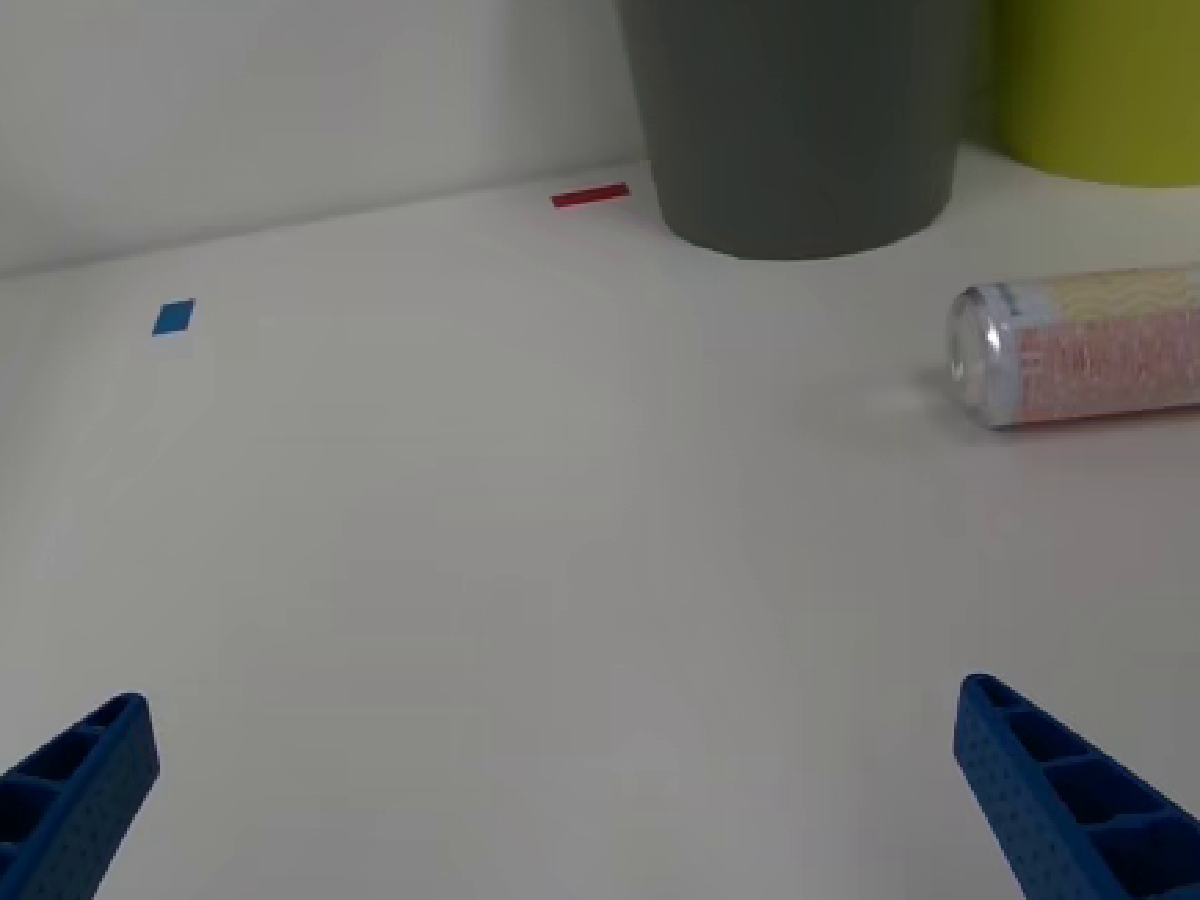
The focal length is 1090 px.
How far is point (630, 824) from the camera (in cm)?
28.4
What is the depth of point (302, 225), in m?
0.669
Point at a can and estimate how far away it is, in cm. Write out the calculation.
Position in the image: (1102, 349)
Edges: (1084, 273), (1099, 419)
Size in pixels = sqrt((1099 - 1084)^2 + (419 - 273)^2) = 147 px
Actual size: about 5.3 cm
Depth = focal length * actual size / size in pixels = 1090 * 5.3 / 147 = 39.3 cm
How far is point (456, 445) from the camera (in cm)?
45.0
